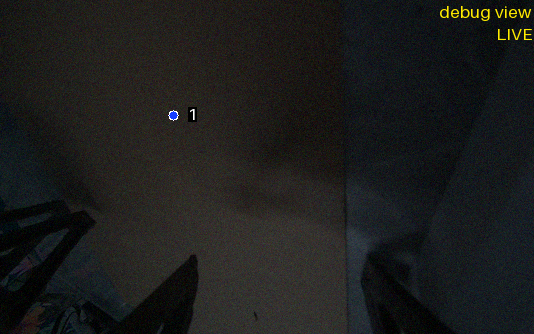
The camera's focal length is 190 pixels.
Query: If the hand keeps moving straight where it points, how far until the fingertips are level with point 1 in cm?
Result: 3.7 cm
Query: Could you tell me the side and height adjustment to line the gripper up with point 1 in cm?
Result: left 5.4 cm, up 6.3 cm
